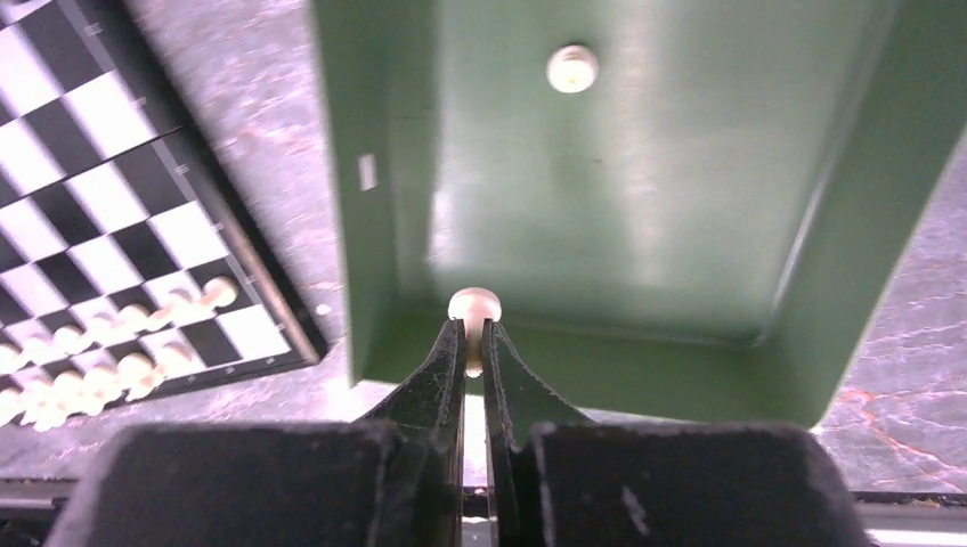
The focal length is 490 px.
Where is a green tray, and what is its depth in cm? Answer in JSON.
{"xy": [676, 207], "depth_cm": 22.1}
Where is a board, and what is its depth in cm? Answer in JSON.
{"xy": [129, 227], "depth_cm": 25.9}
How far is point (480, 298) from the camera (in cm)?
16.1
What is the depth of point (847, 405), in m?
0.258
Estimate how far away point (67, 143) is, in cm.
24.0
